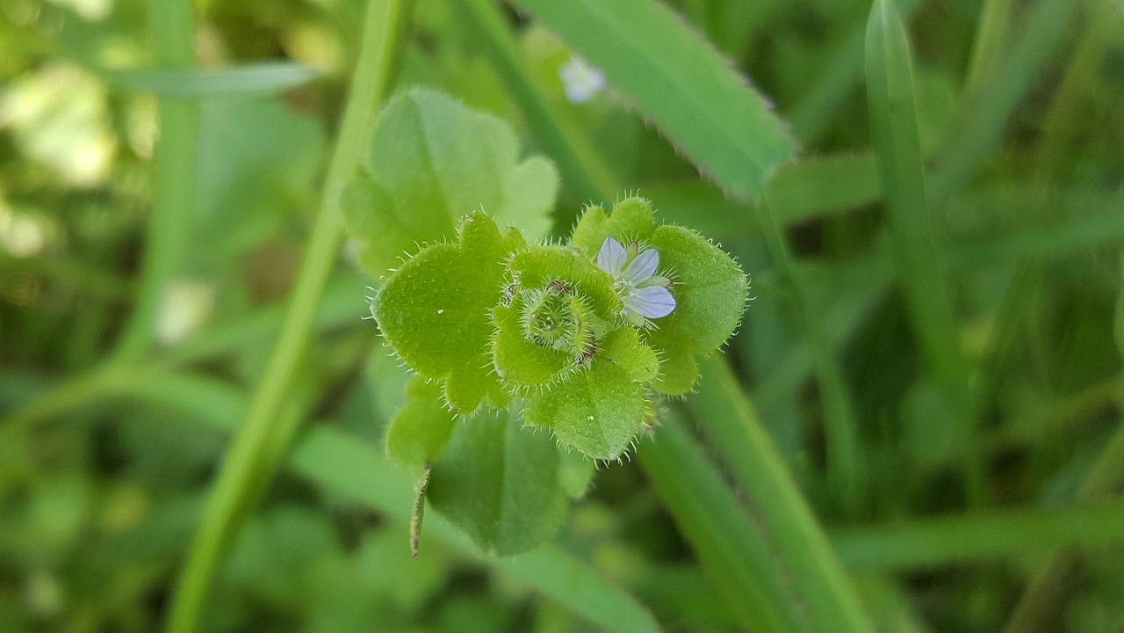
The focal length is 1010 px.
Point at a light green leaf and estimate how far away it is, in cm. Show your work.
Pixel: (440, 178)
Endpoints: (343, 199), (550, 163)
Size in pixels = √((550 − 343)² + (199 − 163)²) = 210 px
Real size ≈ 1.9 cm
Distance = focal length × real size ÷ size in pixels = 1010 × 1.9 ÷ 210 = 9.1 cm
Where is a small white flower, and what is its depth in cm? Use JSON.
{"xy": [637, 280], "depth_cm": 8.0}
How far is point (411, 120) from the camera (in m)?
0.09
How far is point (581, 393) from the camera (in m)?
0.08
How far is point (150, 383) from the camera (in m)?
0.14
